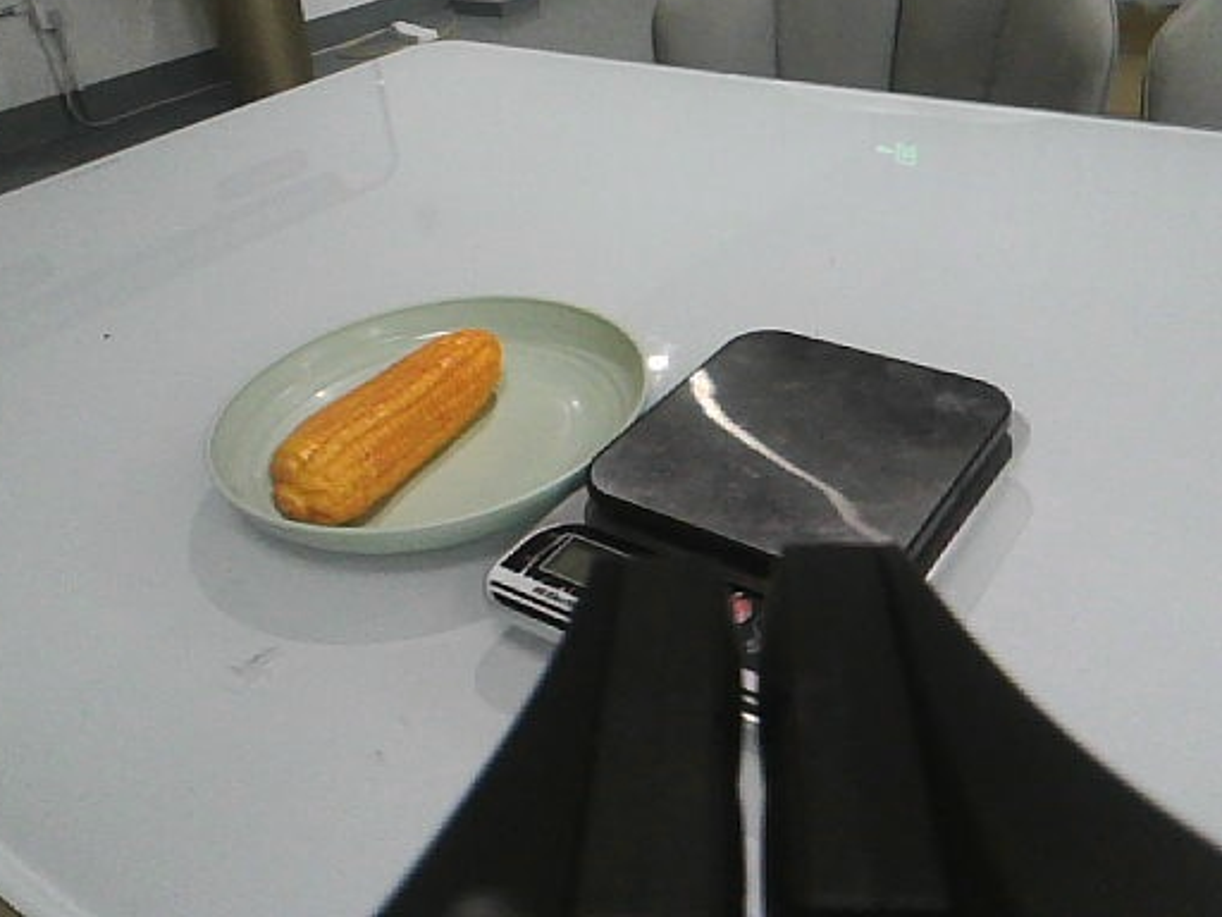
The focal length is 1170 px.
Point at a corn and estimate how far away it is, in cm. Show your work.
Pixel: (359, 450)
Edges: (358, 388), (422, 465)
Size in pixels = √((422 − 358)² + (465 − 388)²) = 100 px
Physical size ≈ 4.4 cm
Distance = focal length × physical size ÷ size in pixels = 1170 × 4.4 ÷ 100 = 51.5 cm
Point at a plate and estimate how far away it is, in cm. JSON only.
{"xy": [571, 390], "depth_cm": 57.7}
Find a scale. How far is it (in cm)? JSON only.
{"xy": [793, 440], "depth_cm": 47.4}
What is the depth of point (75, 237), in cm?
81.4
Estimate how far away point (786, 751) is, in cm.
8.8
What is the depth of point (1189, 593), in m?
0.438
